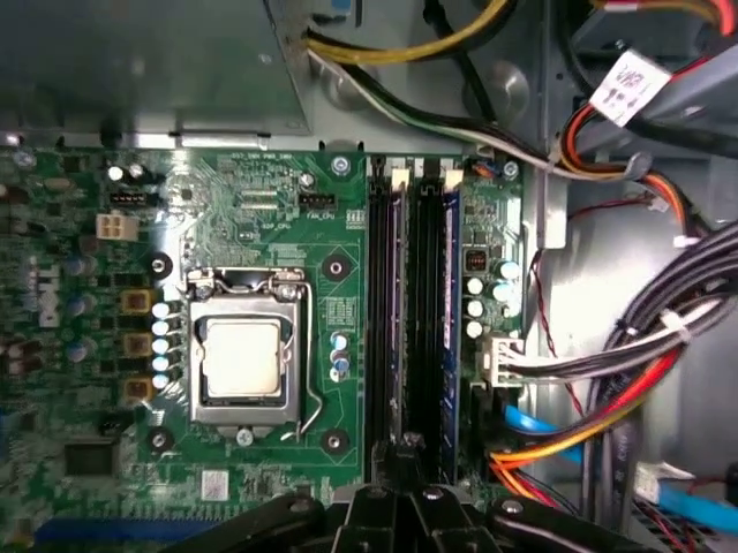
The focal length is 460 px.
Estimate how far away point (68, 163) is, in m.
0.190
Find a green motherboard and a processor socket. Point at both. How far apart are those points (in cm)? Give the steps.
Green motherboard: at (266, 230), depth ≈ 19.4 cm
Processor socket: at (245, 363), depth ≈ 19.0 cm
Difference in the image plane ≈ 5.6 cm
Depth difference = 19.4 - 19.0 = 0.4 cm
Total distance = √(difference in the image plane² + depth difference²) = √(5.6² + 0.4²) = 5.6 cm
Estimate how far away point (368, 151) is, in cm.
20.4
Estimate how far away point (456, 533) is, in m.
0.087
